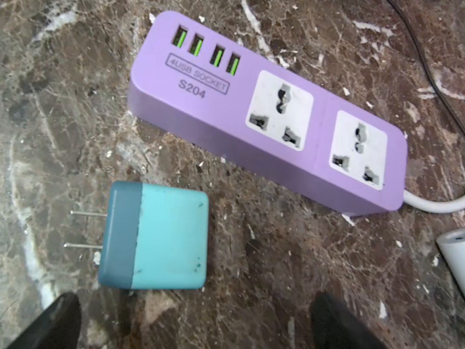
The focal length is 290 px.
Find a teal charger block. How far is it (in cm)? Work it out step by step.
Location: (155, 240)
Edge pixels: (105, 232), (207, 245)
Size in pixels = √((207 - 105)² + (245 - 232)²) = 103 px
Actual size ≈ 4.5 cm
Depth = focal length · actual size / size in pixels = 290 · 4.5 / 103 = 12.7 cm
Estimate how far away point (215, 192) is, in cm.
16.2
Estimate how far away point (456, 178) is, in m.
0.21
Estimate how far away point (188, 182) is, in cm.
15.9
